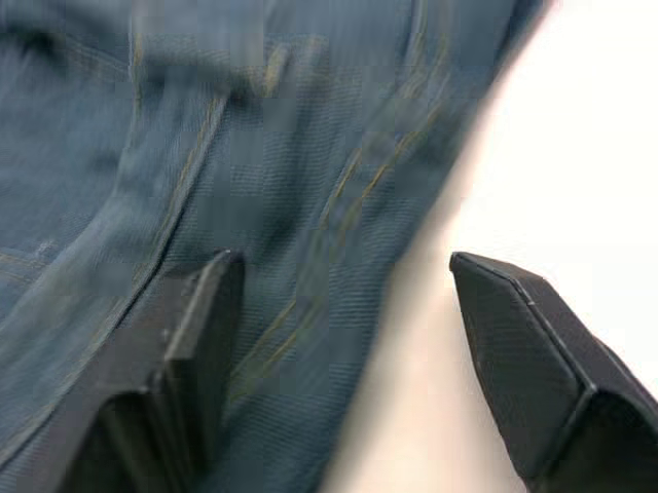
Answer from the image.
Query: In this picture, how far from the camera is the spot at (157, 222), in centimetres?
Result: 9.8
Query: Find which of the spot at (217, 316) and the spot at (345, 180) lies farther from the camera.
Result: spot at (345, 180)
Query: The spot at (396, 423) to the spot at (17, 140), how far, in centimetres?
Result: 13.6
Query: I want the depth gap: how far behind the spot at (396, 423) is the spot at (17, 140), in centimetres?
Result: 2.7
